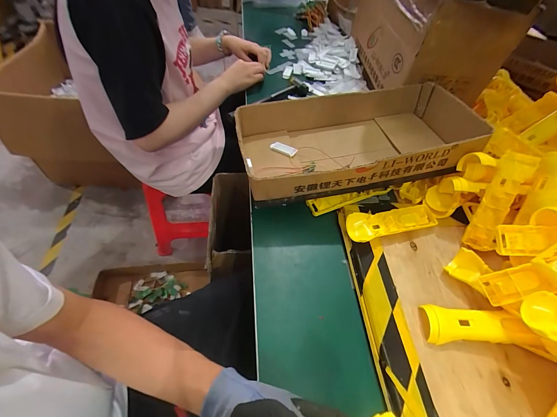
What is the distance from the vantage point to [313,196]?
0.473m

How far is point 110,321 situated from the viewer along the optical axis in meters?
0.349

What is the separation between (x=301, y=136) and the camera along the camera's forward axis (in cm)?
59.7

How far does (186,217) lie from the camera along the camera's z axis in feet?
4.407

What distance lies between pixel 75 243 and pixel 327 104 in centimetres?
124.7

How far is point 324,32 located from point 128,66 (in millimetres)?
694

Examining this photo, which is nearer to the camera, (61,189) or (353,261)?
(353,261)

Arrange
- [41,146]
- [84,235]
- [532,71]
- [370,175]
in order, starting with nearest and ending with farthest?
[370,175] < [532,71] < [41,146] < [84,235]

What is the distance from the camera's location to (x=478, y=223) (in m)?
0.455

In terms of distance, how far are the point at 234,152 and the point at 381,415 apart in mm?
796

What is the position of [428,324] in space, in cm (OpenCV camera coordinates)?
(21.1, 16.4, 38.3)

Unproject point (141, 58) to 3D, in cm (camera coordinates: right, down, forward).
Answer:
(-27.4, -29.8, 54.1)

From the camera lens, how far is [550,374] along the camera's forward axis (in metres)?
0.365

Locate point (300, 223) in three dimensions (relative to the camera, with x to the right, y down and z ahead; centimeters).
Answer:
(3.8, 2.6, 48.6)

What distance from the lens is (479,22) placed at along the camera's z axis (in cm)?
48.9

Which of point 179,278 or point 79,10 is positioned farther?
point 179,278

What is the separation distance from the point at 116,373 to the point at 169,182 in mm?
542

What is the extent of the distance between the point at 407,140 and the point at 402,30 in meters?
0.251

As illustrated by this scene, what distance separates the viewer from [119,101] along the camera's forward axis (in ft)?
1.957

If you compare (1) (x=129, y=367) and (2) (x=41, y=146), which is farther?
(2) (x=41, y=146)

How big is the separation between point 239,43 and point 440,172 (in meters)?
0.620

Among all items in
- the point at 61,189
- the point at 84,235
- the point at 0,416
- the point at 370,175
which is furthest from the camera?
the point at 61,189

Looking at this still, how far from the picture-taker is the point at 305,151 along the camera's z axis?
1.816 ft
